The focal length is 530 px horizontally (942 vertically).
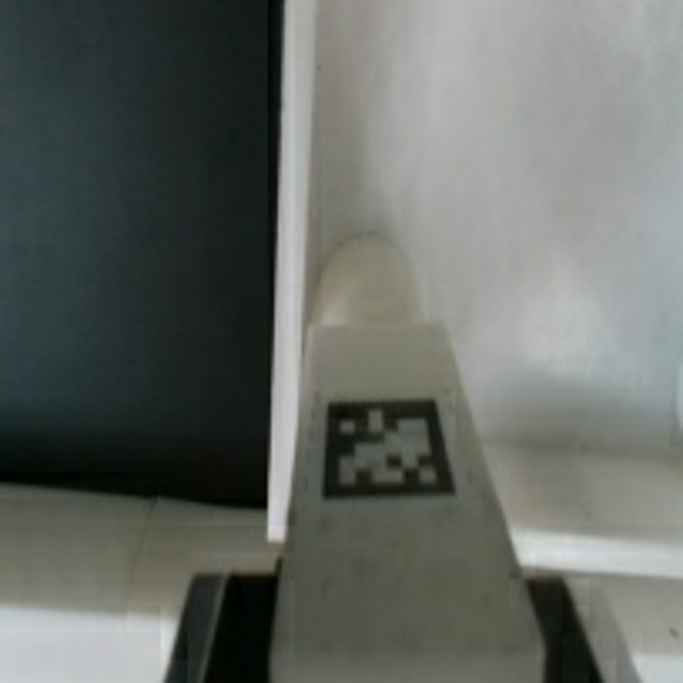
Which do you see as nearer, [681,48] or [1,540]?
[681,48]

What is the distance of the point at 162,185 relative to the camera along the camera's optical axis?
0.143 metres

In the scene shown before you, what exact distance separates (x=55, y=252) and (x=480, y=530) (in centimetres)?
12.6

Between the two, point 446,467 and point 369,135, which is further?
point 369,135

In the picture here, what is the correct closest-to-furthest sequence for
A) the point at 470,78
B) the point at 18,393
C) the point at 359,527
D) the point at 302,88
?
1. the point at 359,527
2. the point at 302,88
3. the point at 470,78
4. the point at 18,393

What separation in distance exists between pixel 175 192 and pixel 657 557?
0.142 m

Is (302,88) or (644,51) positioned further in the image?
(644,51)

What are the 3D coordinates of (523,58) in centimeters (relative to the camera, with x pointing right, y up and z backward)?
(4.7, 4.1, -13.4)

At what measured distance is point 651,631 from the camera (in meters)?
0.162

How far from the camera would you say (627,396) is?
0.524ft

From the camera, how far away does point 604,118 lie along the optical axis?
0.455 ft

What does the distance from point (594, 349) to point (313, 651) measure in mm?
124

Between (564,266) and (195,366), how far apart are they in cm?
10.7

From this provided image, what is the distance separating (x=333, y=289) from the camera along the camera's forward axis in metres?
0.136

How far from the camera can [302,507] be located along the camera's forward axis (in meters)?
0.076

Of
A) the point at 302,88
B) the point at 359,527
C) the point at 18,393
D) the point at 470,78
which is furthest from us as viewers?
the point at 18,393

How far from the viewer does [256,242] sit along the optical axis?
0.484 feet

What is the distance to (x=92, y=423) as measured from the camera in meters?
0.160

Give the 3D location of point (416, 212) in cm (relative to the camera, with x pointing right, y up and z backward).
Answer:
(2.0, 2.0, -14.3)

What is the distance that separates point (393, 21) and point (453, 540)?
0.276 ft

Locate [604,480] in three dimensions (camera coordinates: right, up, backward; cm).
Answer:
(7.8, -2.3, -15.7)

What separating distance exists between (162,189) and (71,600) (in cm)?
7.2

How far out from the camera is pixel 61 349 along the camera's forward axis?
0.154 meters
